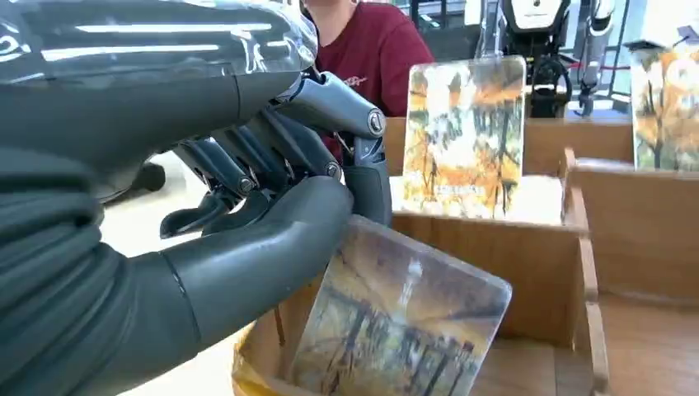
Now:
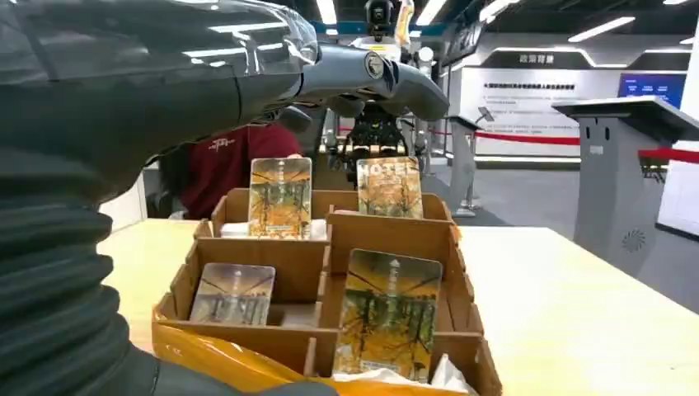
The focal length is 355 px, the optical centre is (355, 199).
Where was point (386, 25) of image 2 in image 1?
out of view
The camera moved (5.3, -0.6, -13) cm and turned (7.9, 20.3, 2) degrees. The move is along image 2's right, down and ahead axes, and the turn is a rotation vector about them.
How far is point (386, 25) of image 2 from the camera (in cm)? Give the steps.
Same point in image 1: out of view, so can't triangulate
Estimated depth ≈ 208.1 cm
